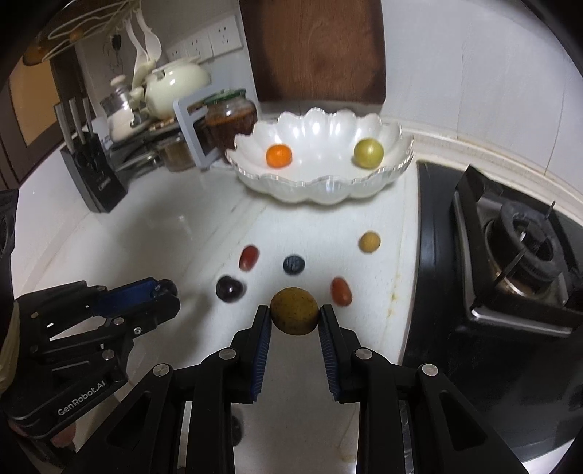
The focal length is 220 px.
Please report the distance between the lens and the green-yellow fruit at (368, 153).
30.0 cm
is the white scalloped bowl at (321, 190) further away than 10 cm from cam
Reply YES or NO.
YES
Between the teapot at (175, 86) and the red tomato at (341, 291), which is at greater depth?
the teapot
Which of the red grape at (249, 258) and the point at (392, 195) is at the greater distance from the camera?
the point at (392, 195)
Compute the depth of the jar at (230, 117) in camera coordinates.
33.9 cm
